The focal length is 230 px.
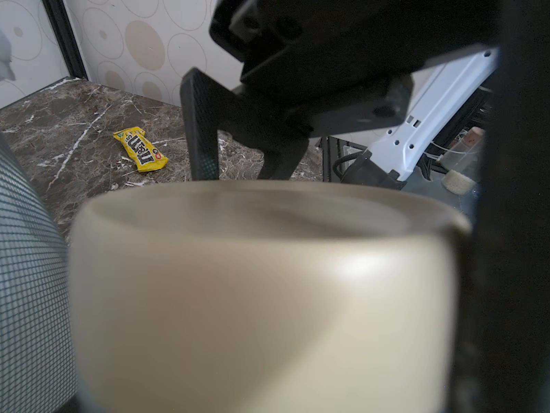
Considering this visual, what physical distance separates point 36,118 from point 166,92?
305 mm

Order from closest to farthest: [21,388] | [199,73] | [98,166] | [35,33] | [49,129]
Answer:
[199,73], [21,388], [98,166], [49,129], [35,33]

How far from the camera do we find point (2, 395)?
0.102 meters

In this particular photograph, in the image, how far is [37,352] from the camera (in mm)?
120

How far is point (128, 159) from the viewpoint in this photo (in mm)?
452

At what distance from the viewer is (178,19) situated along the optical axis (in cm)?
53.9

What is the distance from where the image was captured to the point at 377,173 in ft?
1.136

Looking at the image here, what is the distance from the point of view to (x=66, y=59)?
0.603m

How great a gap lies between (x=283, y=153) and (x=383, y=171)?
10.56 inches

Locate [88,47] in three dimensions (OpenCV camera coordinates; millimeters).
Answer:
(-509, -407, 605)

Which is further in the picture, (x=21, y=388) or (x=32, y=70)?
(x=32, y=70)

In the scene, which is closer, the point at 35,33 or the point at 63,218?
the point at 63,218

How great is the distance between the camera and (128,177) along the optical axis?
1.392 ft

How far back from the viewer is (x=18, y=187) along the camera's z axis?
119mm

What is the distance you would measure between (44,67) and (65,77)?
43mm

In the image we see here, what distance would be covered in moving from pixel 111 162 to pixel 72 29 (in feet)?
1.415

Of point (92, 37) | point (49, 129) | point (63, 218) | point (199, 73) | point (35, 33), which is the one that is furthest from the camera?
point (92, 37)

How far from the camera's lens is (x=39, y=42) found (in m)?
0.535

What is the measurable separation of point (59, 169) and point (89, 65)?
41.9 cm

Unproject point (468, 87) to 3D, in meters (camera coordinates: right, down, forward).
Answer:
(0.230, -0.133, 0.283)

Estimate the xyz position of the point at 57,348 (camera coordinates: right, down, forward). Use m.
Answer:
(-0.137, 0.084, 0.138)

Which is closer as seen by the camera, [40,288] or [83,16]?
[40,288]

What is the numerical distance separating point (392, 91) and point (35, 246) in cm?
18.9
